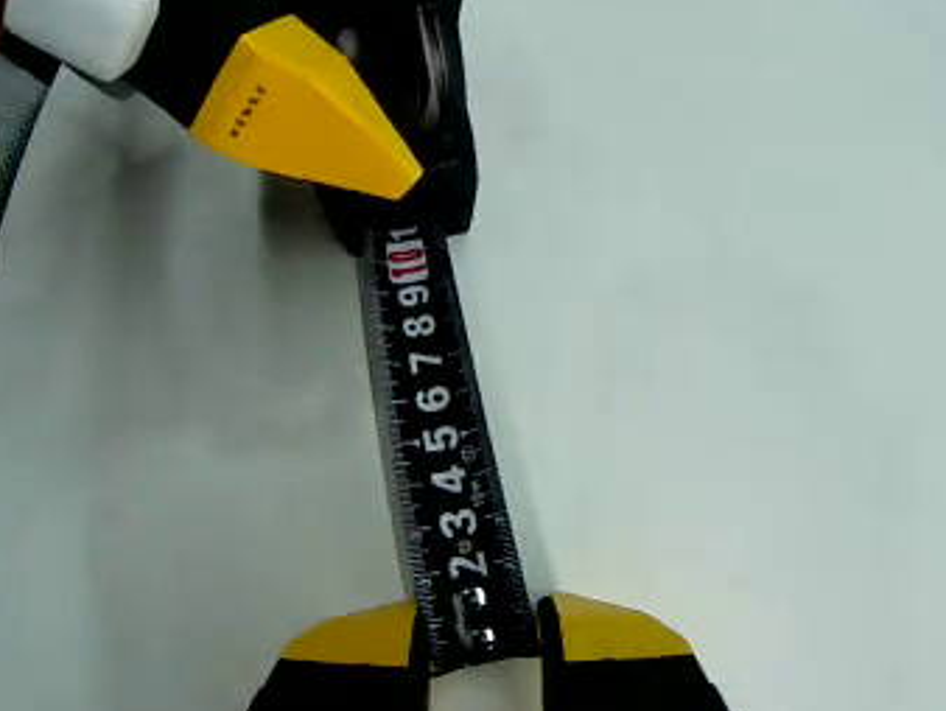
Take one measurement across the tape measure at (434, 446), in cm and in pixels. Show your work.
True size ≈ 2.2 cm
Edges: (387, 458), (485, 435)
Size in the image = sqrt((485 - 387)^2 + (458 - 435)^2) = 101 px
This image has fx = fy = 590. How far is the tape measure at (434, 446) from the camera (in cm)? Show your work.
Distance = focal length * true size / size in the image = 590 * 2.2 / 101 = 12.9 cm
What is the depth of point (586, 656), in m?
0.083
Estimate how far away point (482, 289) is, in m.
0.165
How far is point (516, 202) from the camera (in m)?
0.178
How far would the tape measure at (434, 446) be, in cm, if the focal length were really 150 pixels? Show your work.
Distance = focal length * true size / size in the image = 150 * 2.2 / 101 = 3.3 cm
